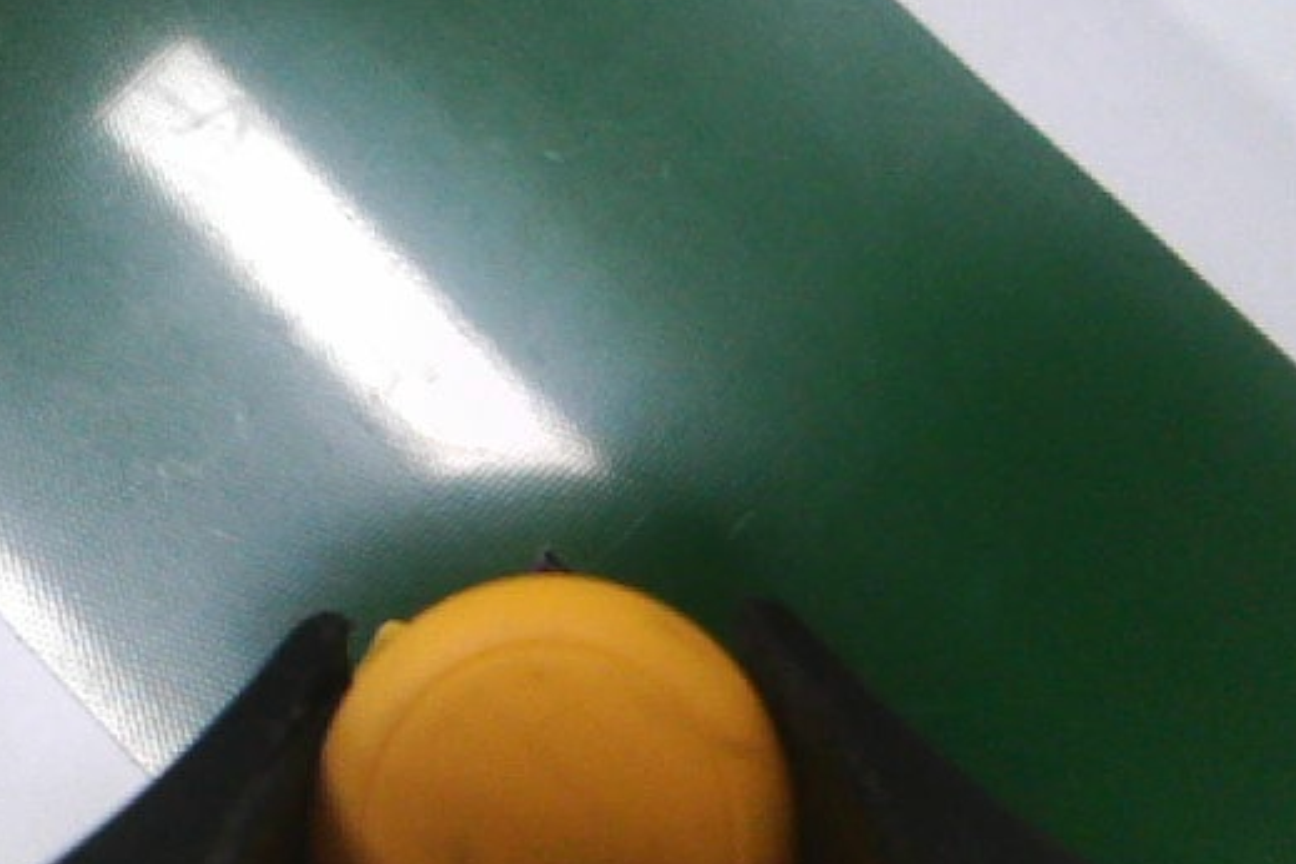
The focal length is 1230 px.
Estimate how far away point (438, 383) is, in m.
0.174
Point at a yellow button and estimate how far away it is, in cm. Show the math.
Pixel: (558, 812)
Opposite edges: (320, 786), (787, 786)
Size in the image = 787 − 320 = 467 px
Actual size ≈ 3.5 cm
Depth = focal length × actual size / size in the image = 1230 × 3.5 / 467 = 9.2 cm
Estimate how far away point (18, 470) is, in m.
0.174
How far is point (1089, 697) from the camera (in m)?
0.165
